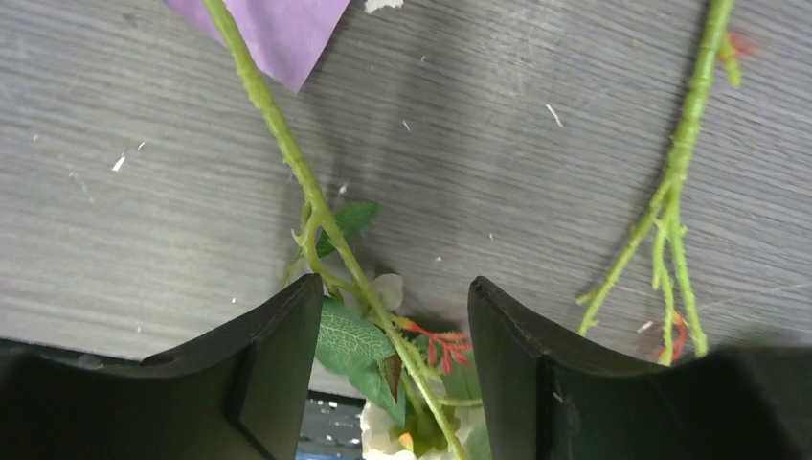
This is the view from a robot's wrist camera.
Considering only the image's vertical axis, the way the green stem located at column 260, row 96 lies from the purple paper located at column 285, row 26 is down.
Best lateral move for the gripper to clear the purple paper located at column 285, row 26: right.
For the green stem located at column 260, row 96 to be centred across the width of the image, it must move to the right.
